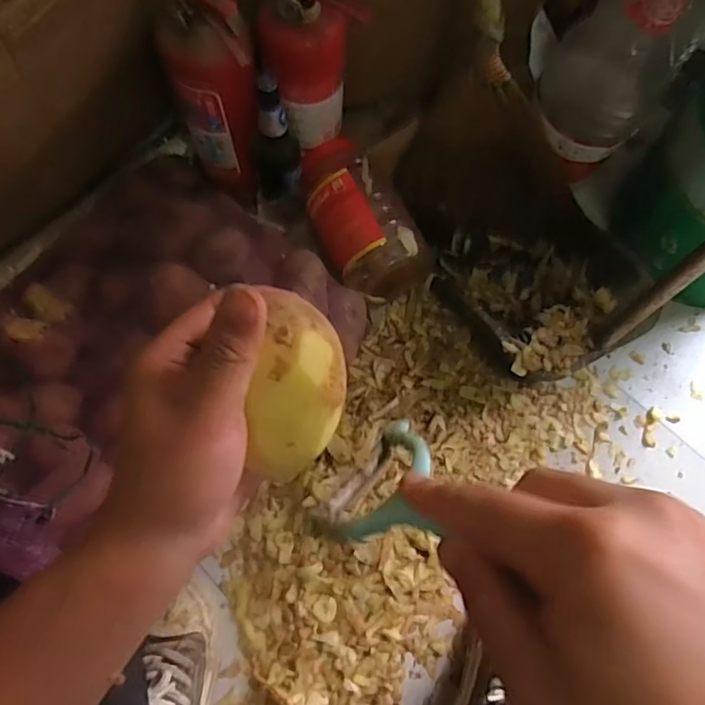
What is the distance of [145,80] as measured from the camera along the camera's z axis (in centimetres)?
79.4

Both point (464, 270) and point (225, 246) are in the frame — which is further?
point (464, 270)

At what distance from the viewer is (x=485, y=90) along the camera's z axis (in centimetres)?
79.6

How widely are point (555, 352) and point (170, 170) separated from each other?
0.63 m

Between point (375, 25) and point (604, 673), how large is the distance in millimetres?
938

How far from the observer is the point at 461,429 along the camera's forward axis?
77.9 centimetres

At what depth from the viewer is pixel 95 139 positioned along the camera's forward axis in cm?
77.6

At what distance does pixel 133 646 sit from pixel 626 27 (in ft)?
2.87

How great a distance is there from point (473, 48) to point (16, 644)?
0.84 metres

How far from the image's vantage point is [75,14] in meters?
0.59

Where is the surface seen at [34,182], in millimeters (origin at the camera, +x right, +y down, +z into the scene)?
(-427, -228, 733)

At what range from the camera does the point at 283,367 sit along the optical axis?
23.4 centimetres

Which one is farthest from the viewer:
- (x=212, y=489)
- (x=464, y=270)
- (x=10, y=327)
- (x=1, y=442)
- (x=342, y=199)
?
(x=464, y=270)

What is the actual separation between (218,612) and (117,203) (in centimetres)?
59.0

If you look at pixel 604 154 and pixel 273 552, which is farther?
pixel 604 154

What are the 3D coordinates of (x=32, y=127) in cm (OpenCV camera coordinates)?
(-38.6, -27.2, 65.7)

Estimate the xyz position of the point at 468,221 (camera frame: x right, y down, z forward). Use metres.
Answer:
(0.187, -0.211, 0.886)

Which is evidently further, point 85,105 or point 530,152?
point 530,152

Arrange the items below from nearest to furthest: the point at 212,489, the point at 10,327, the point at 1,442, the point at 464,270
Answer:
the point at 212,489, the point at 1,442, the point at 10,327, the point at 464,270

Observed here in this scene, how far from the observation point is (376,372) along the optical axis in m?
0.80

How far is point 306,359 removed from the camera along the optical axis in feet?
0.77

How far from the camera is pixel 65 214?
0.81 meters

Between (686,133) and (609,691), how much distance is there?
2.628 feet
